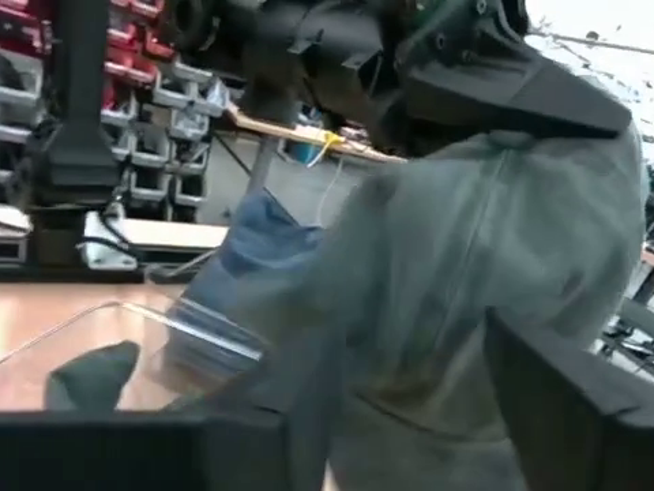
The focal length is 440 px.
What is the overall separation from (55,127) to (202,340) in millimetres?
265

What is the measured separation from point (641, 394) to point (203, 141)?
229.7 centimetres

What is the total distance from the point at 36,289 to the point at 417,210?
1.718ft

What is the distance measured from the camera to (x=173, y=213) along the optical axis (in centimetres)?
237.6

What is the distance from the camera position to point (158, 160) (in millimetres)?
2133

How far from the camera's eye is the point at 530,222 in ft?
0.431

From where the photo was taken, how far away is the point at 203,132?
2.154 m

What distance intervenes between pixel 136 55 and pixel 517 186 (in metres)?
2.171

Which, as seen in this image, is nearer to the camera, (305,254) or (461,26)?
(461,26)

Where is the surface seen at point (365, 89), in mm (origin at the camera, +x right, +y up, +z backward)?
(18, 69, -195)

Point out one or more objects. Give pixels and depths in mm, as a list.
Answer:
- hat (478, 273): 128 mm

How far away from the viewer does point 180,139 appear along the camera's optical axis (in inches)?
84.66

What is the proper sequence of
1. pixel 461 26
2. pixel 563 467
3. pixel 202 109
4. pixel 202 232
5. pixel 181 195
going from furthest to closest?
1. pixel 181 195
2. pixel 202 109
3. pixel 202 232
4. pixel 461 26
5. pixel 563 467

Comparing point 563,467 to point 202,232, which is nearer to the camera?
point 563,467

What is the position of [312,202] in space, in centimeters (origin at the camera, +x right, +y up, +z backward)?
(-10.3, 33.6, -349.5)

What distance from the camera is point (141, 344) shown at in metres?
0.487

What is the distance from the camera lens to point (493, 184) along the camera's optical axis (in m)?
0.135

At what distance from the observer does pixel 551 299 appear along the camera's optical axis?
12.5cm
